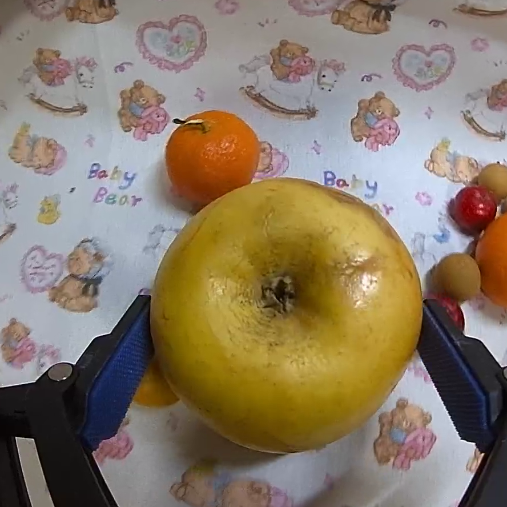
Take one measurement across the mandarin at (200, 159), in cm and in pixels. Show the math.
True size ≈ 4.6 cm
Opposite edges: (166, 169), (260, 143)
Size in pixels = sqrt((260 - 166)^2 + (169 - 143)^2) = 98 px
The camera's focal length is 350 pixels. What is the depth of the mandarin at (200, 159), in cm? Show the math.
Distance from the camera = focal length * true size / size in pixels = 350 * 4.6 / 98 = 16.4 cm
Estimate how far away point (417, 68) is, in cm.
16.9
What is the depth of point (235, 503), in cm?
10.4
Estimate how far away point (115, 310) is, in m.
0.141
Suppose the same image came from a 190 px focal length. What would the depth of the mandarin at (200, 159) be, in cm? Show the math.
Distance from the camera = focal length * true size / size in pixels = 190 * 4.6 / 98 = 8.9 cm
